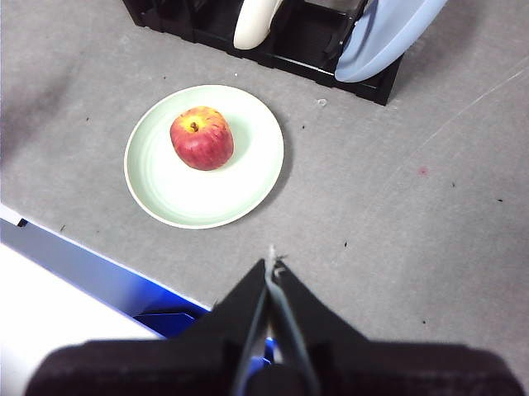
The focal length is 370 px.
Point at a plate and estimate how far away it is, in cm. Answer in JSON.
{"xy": [186, 197], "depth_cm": 46.3}
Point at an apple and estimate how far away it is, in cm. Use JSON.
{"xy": [201, 134], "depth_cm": 41.8}
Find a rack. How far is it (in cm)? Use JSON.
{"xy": [307, 37], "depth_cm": 53.4}
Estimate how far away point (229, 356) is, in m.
0.06
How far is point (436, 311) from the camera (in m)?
0.40
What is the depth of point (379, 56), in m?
0.37
